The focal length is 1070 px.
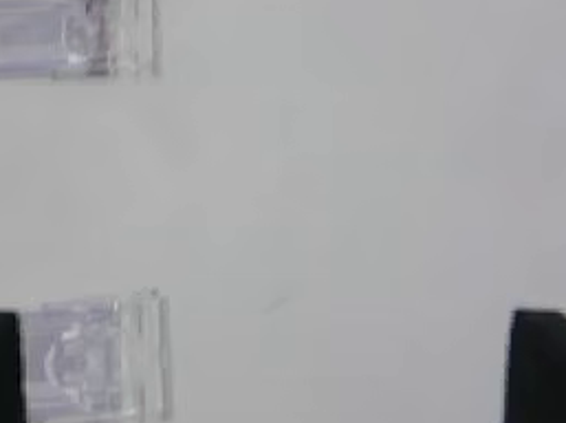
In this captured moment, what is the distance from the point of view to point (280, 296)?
33.8 centimetres

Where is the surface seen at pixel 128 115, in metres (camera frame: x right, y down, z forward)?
(-0.053, -0.033, 0.369)

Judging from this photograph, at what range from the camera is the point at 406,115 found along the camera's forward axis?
1.226ft

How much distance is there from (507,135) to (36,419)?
0.182 meters

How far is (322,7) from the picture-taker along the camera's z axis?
396mm

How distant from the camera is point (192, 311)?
1.095ft

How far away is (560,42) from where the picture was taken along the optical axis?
0.392 meters

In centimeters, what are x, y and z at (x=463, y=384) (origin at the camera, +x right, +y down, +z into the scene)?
(5.4, 5.2, 32.7)

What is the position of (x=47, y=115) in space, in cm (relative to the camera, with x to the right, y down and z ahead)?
(-8.1, -3.3, 36.7)

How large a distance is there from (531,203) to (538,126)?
32 mm

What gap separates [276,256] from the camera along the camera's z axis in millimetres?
345

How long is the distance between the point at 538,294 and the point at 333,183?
0.074 metres

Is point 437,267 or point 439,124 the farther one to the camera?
point 439,124

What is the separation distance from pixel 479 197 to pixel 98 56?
0.143m

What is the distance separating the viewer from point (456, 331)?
0.335 m

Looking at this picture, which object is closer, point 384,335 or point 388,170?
point 384,335

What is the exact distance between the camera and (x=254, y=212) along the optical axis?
0.352m

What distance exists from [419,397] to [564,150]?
10.5 cm

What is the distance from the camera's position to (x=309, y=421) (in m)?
0.319

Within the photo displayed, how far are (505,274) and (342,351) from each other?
5.9 cm
